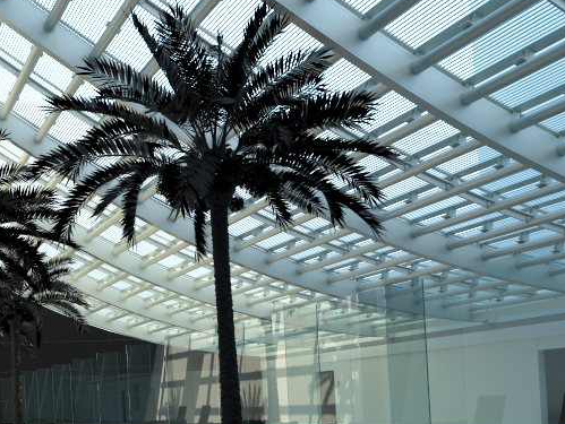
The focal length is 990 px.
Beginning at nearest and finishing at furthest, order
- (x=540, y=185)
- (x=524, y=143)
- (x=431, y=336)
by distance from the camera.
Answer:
(x=431, y=336) → (x=524, y=143) → (x=540, y=185)

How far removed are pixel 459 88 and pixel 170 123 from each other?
22.0ft

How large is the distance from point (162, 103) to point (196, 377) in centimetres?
772

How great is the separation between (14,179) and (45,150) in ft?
21.5

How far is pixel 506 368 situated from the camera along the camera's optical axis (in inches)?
386

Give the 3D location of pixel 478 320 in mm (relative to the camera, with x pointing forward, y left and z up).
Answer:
(10305, -2060, -1134)

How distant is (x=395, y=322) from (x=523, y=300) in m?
1.88

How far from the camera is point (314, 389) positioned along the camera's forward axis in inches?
537

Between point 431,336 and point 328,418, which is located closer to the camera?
point 431,336

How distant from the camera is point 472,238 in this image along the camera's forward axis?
839 inches

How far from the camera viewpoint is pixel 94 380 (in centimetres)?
2630

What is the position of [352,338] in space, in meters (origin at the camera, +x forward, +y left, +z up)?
(12.87, -0.92, -1.65)

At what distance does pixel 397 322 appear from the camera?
36.5ft

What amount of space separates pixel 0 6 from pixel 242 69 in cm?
681

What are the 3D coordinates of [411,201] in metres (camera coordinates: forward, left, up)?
(20.33, -2.62, 0.19)

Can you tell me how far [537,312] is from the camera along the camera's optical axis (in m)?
9.43

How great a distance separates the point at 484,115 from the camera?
15.7 m

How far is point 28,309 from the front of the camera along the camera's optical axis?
30.2 metres

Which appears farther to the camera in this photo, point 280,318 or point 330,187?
point 280,318

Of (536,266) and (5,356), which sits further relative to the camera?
(5,356)

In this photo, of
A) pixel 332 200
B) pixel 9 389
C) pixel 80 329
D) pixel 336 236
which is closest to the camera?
pixel 332 200

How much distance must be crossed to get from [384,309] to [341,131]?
6.66 meters

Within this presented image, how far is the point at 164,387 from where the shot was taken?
2047cm
